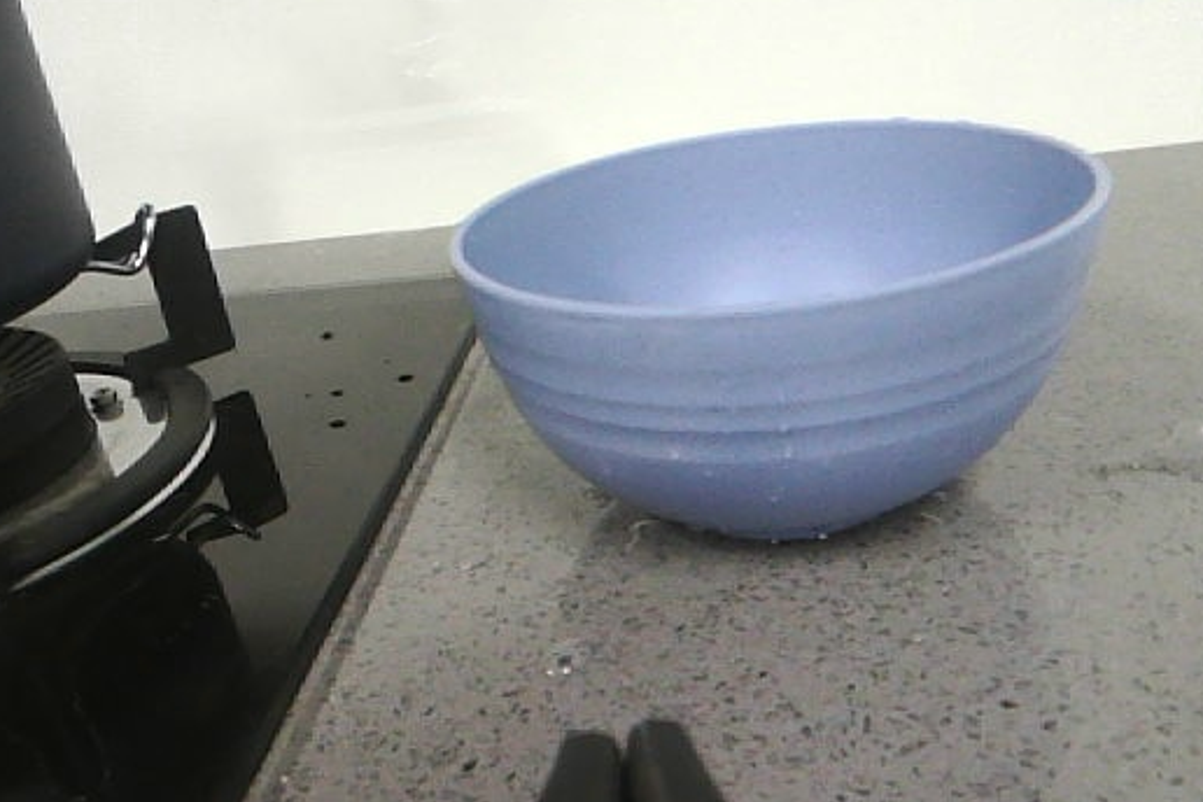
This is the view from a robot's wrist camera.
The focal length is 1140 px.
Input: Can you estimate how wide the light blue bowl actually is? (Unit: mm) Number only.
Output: 123
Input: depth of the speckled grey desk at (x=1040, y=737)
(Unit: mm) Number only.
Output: 208
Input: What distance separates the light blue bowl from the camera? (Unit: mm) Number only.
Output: 204
